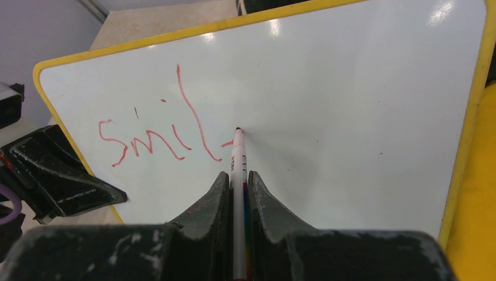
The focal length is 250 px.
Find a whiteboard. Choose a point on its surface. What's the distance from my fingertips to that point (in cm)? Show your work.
Where the fingertips would meet: pixel (241, 177), depth ≈ 14.9 cm
Whiteboard: pixel (340, 81), depth ≈ 16.2 cm
Forward = object depth − fingertip depth = 16.2 − 14.9 = 1.3 cm
Right of the fingertips ≈ 6.3 cm
Down from the fingertips ≈ -5.9 cm
Total distance = √(forward² + right² + down²) = √(1.3² + 6.3² + (-5.9)²) = 8.7 cm
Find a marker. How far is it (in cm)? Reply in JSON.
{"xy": [238, 160], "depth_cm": 15.6}
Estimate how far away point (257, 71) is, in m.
0.173
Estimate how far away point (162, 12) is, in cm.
61.6
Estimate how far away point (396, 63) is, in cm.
14.9
